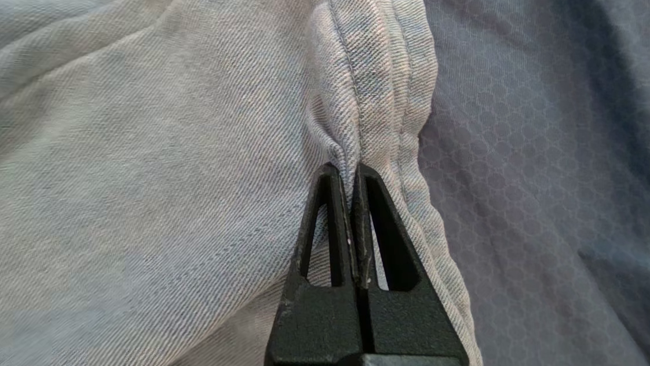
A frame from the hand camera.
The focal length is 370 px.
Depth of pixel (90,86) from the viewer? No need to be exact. 16 cm
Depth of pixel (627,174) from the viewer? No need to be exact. 17 cm
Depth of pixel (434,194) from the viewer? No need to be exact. 17 cm
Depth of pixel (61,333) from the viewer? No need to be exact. 14 cm
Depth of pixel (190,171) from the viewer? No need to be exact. 15 cm
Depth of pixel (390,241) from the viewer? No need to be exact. 10 cm
